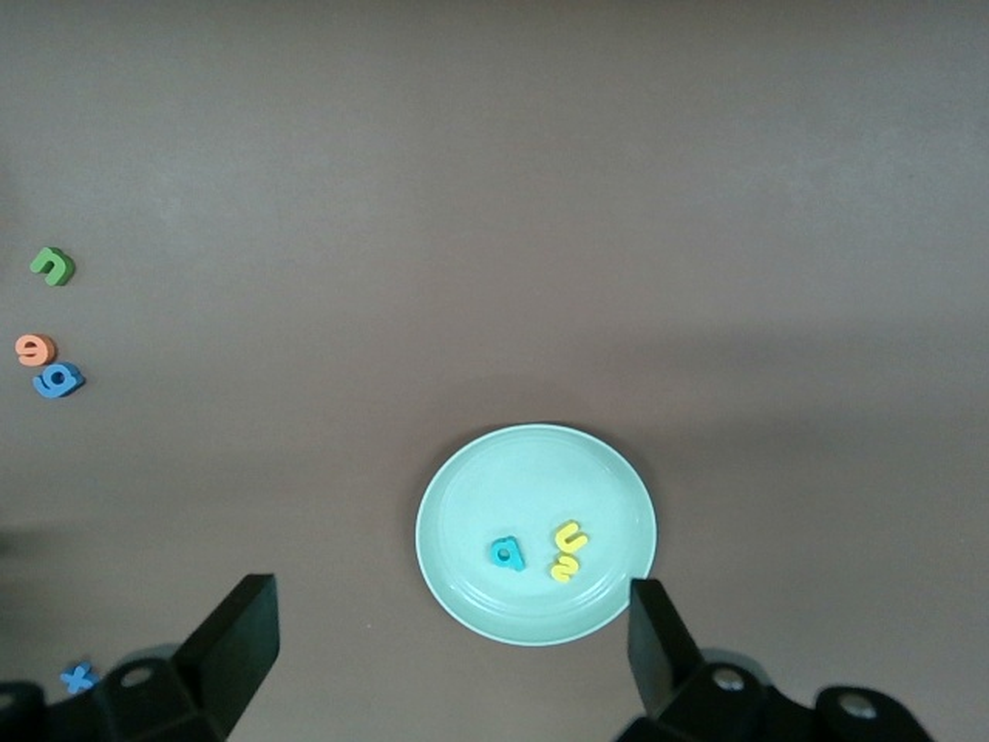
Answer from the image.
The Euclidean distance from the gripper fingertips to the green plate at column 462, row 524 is 35.4 cm.
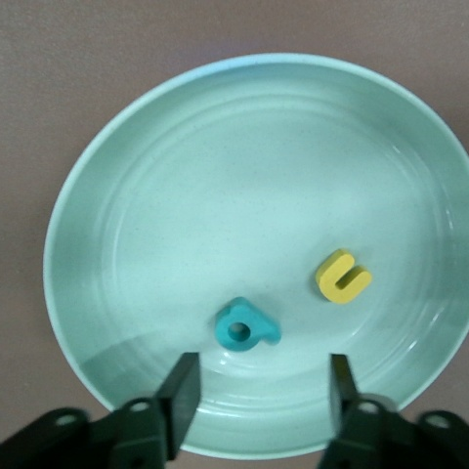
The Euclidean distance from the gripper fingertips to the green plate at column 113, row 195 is 10.0 cm.
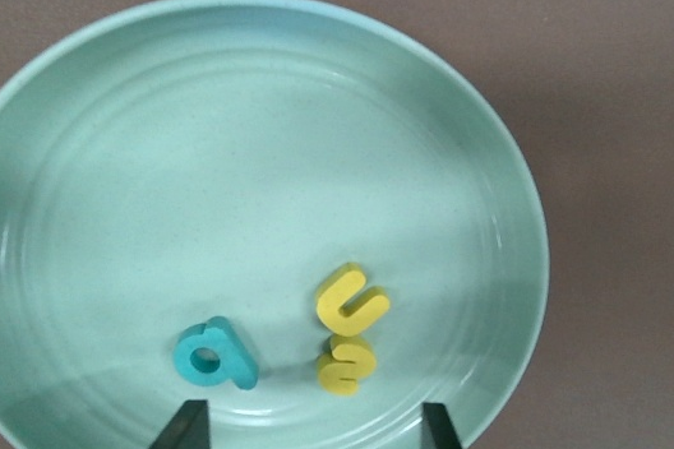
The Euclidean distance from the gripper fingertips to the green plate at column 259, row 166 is 8.8 cm.
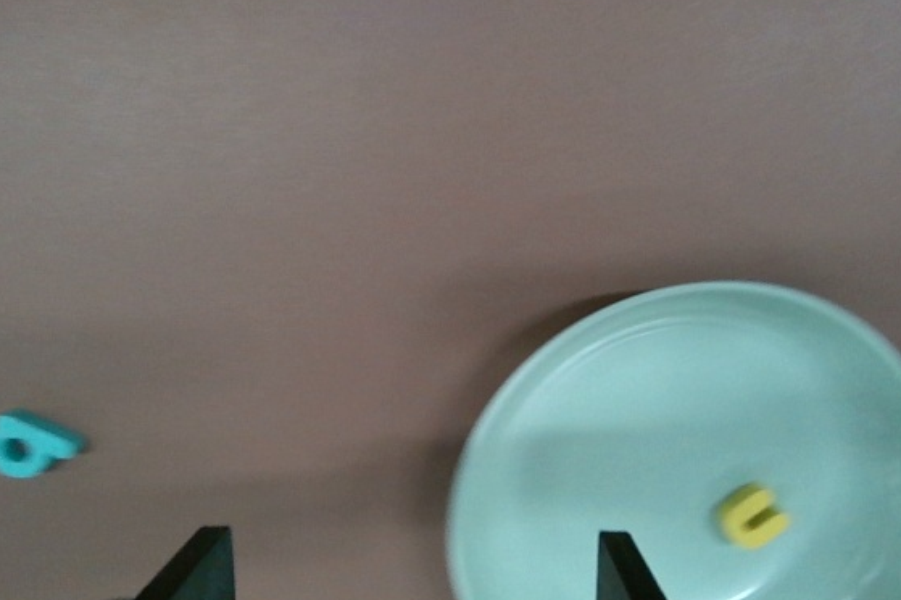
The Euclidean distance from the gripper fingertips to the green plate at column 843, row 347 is 18.4 cm.
